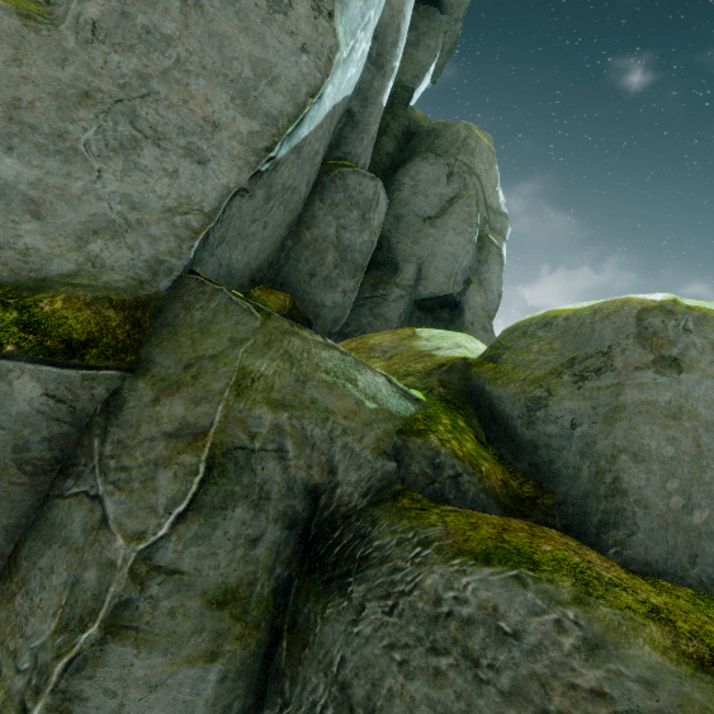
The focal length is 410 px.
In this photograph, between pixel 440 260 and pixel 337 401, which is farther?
pixel 440 260

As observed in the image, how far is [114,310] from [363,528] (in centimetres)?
310

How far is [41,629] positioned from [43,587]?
260 millimetres

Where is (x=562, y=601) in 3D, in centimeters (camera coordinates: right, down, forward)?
(128, 153, 255)

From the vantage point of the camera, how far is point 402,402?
13.2ft

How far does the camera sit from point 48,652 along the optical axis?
2365mm

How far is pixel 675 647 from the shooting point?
2.35 meters

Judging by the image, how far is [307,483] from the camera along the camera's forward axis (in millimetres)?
3338

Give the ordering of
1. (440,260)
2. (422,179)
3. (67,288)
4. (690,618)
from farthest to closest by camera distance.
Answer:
(422,179)
(440,260)
(67,288)
(690,618)

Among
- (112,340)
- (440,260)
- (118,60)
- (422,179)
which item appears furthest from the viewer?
(422,179)

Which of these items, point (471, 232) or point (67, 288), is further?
point (471, 232)

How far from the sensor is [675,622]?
2493 mm

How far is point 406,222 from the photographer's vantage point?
10421 millimetres

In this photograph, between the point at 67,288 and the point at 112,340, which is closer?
the point at 112,340

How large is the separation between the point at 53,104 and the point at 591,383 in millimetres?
5943

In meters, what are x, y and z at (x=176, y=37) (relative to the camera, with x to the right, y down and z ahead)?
(-2.02, -3.57, 4.52)

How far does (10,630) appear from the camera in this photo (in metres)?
2.56

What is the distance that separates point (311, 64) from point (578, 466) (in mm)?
5714

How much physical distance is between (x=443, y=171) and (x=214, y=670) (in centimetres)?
1135

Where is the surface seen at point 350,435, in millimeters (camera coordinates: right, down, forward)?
(-57, 677, 3481)

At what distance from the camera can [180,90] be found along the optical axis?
4548mm

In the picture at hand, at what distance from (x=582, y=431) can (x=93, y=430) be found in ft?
13.8

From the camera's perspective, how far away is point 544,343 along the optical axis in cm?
481
